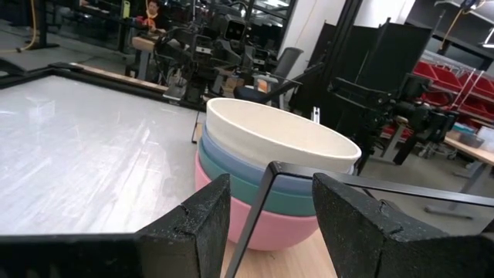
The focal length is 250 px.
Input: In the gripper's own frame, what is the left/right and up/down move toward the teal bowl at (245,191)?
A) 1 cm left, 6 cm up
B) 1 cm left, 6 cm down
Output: B) 1 cm left, 6 cm down
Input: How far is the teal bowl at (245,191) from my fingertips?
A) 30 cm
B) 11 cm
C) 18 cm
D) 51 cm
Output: B) 11 cm
